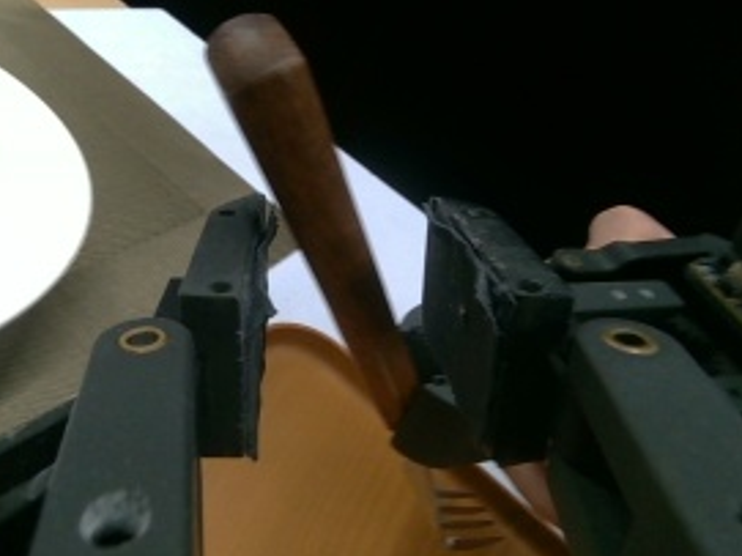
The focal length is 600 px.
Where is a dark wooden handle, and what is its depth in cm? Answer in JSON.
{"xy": [256, 61], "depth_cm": 7.4}
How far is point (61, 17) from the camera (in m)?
0.448
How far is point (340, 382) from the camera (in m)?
0.292
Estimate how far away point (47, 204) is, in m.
0.249
